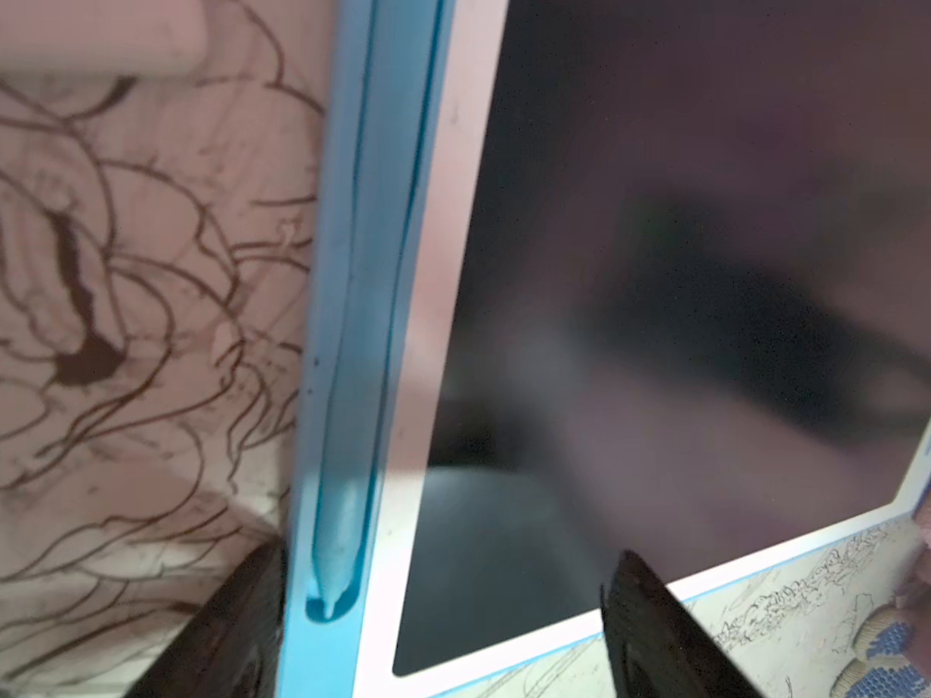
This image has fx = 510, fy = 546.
(1) Where would you grab the tablet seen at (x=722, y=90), its left or right side, to pull it in toward the middle of the image?
Solution: left
(2) Nudge the tablet a little rightward in the picture: are the blue stylus and the tablet then closer together or further apart?
Solution: further apart
